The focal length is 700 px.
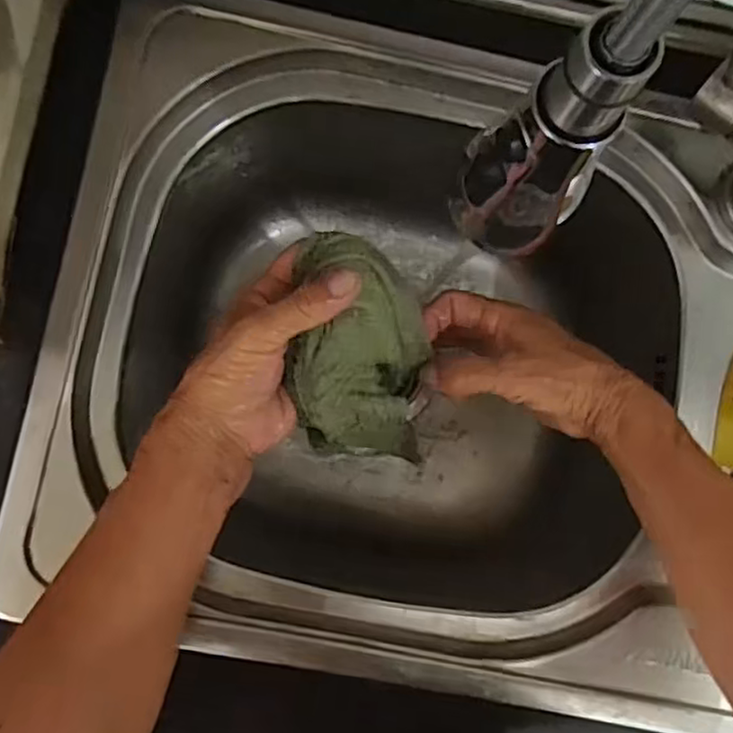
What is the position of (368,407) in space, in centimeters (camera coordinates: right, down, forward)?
(0.1, 2.3, 38.5)

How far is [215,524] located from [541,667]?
0.683 feet

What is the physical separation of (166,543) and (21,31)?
26.7cm

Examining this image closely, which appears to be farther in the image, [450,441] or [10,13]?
[450,441]

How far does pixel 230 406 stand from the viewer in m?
0.367

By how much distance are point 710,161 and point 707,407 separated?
155mm

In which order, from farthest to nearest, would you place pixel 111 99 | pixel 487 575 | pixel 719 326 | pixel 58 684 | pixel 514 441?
pixel 514 441, pixel 487 575, pixel 719 326, pixel 111 99, pixel 58 684

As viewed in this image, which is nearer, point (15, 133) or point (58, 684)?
point (58, 684)

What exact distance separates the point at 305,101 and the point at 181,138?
82 millimetres

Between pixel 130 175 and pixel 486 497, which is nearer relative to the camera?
pixel 130 175

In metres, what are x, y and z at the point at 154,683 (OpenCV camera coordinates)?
(-0.096, 0.143, 0.319)

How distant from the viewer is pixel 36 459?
380mm

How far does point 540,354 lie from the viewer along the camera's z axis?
1.336ft

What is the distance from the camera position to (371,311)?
0.375 meters

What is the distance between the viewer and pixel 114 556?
320mm

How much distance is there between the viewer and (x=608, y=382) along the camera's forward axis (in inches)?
15.55

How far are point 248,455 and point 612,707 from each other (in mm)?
249

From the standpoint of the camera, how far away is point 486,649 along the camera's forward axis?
0.406 m

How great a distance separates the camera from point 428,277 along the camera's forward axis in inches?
23.97

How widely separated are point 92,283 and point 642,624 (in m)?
0.410

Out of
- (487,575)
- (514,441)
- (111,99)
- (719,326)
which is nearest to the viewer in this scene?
(111,99)

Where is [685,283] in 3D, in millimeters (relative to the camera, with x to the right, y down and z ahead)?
(201, -52, 439)

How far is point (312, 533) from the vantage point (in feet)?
1.931
